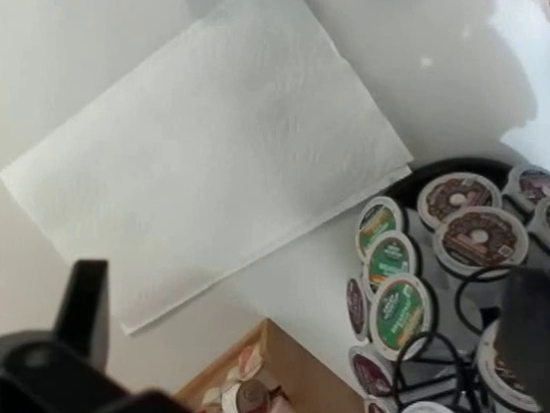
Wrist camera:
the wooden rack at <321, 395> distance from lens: 61.0 cm
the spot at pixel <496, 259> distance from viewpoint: 42.6 cm
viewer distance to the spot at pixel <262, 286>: 62.1 cm
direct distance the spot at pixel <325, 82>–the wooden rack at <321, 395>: 25.4 cm
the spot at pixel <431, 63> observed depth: 54.8 cm
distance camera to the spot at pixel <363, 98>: 55.7 cm
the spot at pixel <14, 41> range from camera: 54.2 cm
